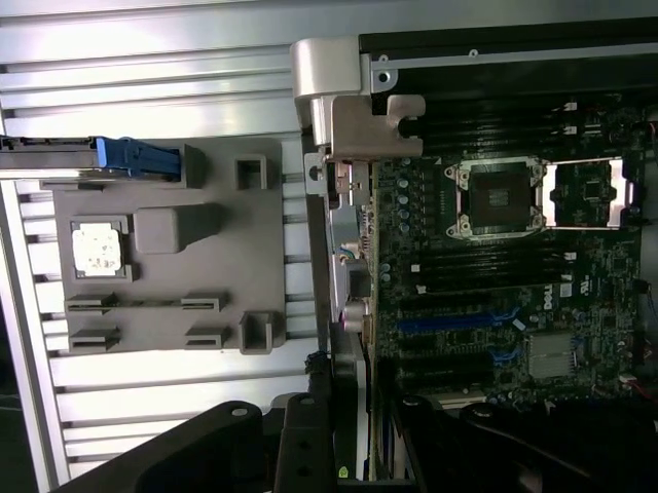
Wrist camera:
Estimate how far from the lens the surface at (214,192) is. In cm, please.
38.8
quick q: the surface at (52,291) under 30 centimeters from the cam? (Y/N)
N
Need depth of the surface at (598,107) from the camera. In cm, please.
37.0
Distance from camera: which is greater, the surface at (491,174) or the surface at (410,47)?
surface at (491,174)
